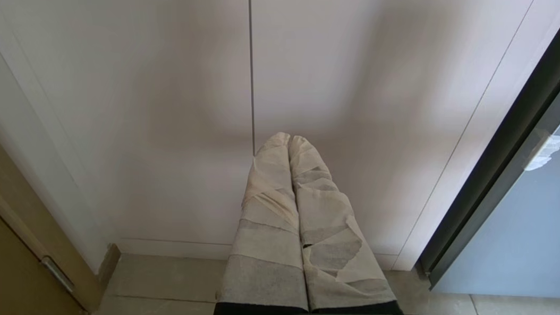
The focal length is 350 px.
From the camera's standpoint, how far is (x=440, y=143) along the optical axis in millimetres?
804

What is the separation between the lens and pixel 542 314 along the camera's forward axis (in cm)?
112.2

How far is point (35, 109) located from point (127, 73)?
0.770 ft

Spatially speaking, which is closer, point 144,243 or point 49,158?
point 49,158

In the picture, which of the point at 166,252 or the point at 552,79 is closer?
the point at 552,79

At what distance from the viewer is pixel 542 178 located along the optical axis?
757mm

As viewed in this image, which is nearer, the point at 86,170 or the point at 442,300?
the point at 86,170

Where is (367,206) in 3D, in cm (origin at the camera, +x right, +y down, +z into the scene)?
(22.7, 13.1, 95.7)

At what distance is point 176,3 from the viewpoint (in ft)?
1.911

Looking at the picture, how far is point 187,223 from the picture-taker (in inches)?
40.25

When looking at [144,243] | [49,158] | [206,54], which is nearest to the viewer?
[206,54]

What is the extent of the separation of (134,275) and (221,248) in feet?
0.970

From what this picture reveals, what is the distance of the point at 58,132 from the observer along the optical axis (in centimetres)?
76.5

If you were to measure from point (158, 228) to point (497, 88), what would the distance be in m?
0.918

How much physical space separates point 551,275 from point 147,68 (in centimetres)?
117.9

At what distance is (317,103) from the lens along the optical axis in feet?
2.394

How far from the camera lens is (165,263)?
114.4cm

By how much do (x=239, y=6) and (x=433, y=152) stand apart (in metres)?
0.531

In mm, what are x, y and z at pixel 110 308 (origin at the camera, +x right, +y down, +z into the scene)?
(-516, 457, 1021)

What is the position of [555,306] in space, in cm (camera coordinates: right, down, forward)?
(84.4, 46.0, 114.5)

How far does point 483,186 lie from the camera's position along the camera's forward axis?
0.866 meters

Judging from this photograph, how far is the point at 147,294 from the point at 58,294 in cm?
29.9

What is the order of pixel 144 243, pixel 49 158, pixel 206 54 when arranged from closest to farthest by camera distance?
pixel 206 54 < pixel 49 158 < pixel 144 243
